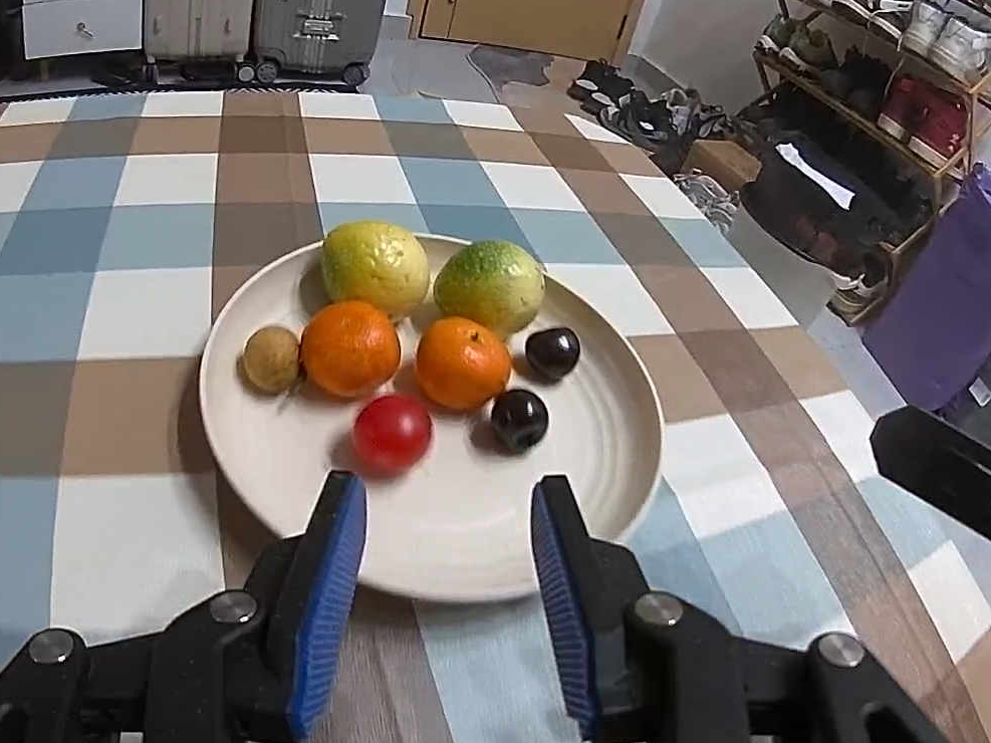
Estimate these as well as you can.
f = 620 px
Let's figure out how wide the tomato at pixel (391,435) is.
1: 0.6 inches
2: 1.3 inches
2: 1.3 inches
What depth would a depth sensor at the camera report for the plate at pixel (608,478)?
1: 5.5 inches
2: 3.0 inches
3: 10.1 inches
3: 10.1 inches
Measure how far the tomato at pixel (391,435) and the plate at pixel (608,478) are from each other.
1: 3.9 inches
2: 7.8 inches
1: 3.9 inches
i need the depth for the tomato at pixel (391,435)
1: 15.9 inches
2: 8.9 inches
2: 8.9 inches
